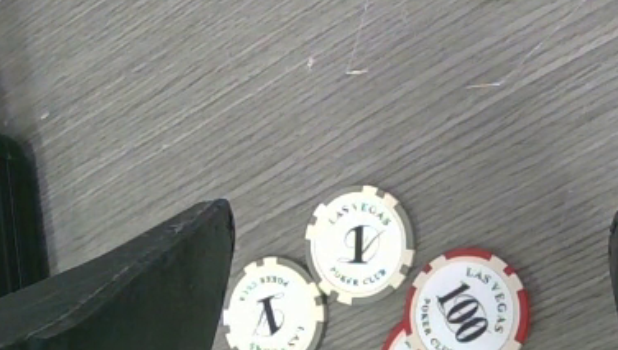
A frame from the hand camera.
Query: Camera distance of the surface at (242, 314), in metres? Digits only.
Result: 0.259
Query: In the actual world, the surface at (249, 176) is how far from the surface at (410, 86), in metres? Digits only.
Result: 0.069
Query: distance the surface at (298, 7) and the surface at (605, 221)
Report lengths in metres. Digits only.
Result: 0.135
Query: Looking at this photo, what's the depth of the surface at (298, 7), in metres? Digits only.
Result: 0.265
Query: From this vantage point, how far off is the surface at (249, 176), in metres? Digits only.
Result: 0.267
